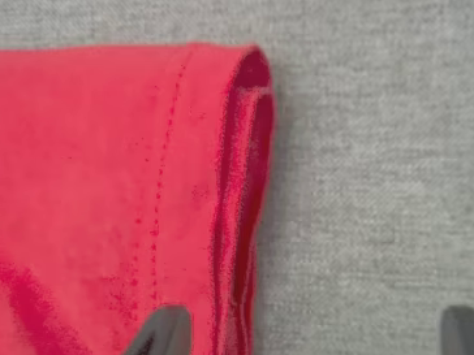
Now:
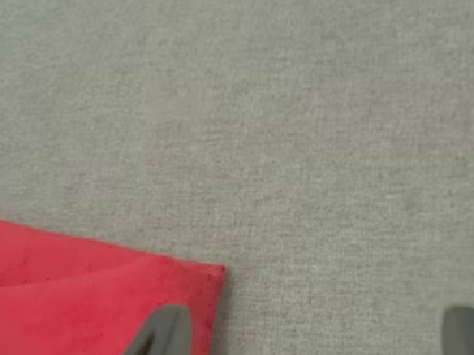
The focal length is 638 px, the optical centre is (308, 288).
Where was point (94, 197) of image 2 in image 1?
out of view
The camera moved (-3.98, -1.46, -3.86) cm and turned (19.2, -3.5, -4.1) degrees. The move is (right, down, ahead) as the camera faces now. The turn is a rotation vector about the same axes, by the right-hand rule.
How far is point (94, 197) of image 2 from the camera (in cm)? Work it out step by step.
In image 1: out of view, so can't triangulate
Depth by eye ≈ 25.6 cm
